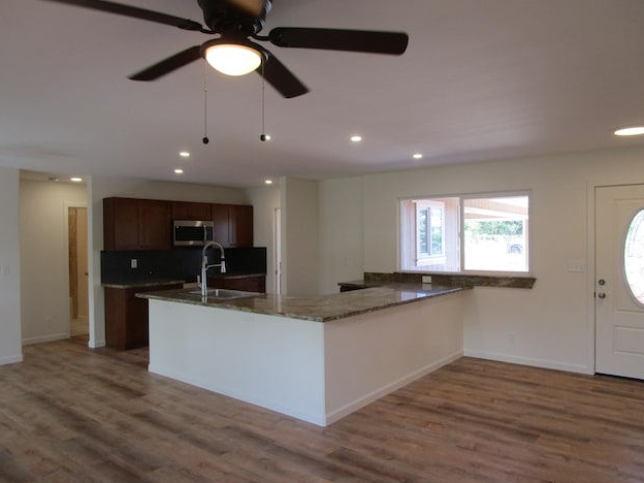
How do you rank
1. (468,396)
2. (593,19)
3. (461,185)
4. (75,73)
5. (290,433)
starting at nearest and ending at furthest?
(593,19)
(75,73)
(290,433)
(468,396)
(461,185)

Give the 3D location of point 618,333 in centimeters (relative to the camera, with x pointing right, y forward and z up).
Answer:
(298, 439, -93)

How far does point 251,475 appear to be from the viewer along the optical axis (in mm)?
2613

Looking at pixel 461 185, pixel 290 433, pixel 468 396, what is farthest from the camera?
pixel 461 185

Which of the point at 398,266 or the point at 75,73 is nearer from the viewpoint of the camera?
the point at 75,73

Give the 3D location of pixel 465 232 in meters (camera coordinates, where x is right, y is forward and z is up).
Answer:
(1.75, 5.33, 0.11)

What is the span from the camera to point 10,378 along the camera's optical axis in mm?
4621

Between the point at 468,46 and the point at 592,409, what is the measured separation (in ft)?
10.4

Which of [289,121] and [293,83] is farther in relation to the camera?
[289,121]

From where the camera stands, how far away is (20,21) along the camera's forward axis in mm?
1761

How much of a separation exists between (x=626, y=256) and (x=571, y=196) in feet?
2.58

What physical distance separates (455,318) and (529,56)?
354 centimetres

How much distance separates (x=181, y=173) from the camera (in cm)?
596

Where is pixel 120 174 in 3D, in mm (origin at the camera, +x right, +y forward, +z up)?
(-2766, 6027, 913)

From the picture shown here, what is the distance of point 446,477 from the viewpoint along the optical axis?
101 inches

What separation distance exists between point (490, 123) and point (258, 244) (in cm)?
510

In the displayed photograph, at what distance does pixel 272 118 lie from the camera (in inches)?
127

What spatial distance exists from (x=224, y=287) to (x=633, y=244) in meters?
5.35

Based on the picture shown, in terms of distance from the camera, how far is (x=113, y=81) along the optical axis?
2447 mm

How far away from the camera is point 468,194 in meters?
5.23

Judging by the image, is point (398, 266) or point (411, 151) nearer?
point (411, 151)

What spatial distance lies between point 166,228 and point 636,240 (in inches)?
229

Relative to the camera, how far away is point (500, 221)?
16.8 ft
